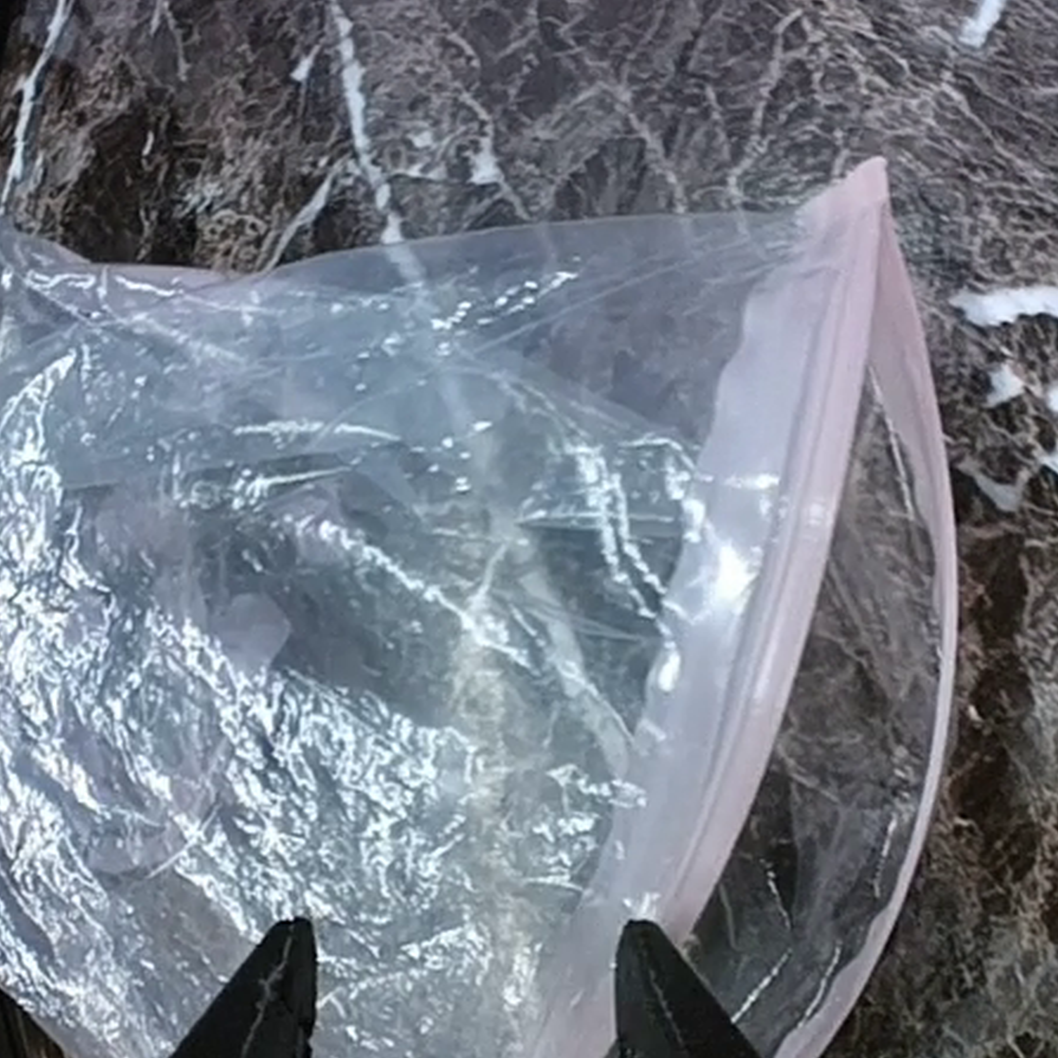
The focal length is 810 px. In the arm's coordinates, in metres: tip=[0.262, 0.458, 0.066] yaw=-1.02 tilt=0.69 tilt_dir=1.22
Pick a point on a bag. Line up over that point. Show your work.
Bag: at (360, 592)
Going straight down, the gripper lands at: (592, 858)
Offset right in the image ≈ -0.048 m
Offset up in the image ≈ 0.048 m
Image right, in the arm's axes = (cos(yaw), sin(yaw)) = (cos(-1.02), sin(-1.02)) = (0.523, -0.852)
Image up, in the arm's axes = (-sin(yaw), cos(yaw)) = (0.852, 0.523)
Move = offset right × image right + offset up × image up = -0.048 × (0.523, -0.852) + 0.048 × (0.852, 0.523) = (0.016, 0.066) m
Target = tip + move = (0.262, 0.458) + (0.016, 0.066) = (0.278, 0.524) m
Length of the move = √(0.016² + 0.066²) = 0.068 m
Already lined up (within 0.02 m)? 0.068 ≥ 0.02, so no
